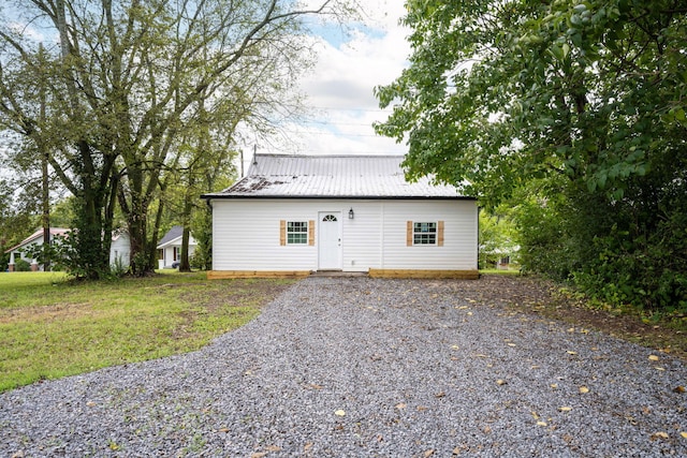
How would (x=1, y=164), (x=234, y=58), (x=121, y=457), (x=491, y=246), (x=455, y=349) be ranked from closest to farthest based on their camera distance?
(x=121, y=457)
(x=455, y=349)
(x=1, y=164)
(x=234, y=58)
(x=491, y=246)

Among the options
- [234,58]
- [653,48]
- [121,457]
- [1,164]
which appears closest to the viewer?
[121,457]

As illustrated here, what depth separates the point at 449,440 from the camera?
2.81 meters

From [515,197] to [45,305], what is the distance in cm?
1203

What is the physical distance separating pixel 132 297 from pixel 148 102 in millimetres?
5665

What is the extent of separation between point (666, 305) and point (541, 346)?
331 cm

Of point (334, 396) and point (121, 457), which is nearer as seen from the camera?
point (121, 457)

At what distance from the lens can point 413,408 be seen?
3.28 metres

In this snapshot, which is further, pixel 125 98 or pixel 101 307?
pixel 125 98

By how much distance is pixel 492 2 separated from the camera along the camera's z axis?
24.0 feet

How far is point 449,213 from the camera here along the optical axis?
1304cm

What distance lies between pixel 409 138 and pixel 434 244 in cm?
532

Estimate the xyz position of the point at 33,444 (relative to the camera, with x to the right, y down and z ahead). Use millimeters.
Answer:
(-2080, 1449, 2750)

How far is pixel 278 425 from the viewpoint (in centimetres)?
301

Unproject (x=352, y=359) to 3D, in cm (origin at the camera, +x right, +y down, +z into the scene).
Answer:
(10, 142, 445)

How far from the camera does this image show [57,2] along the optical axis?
11.5 metres

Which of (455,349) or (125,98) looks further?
(125,98)

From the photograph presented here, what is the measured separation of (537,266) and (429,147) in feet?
20.6

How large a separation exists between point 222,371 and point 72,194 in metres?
10.8

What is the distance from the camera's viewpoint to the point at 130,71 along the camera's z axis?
11398 mm

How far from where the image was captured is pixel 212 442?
2766 mm

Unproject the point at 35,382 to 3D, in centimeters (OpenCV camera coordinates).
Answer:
(-288, 144, 384)

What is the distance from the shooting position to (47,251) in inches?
456
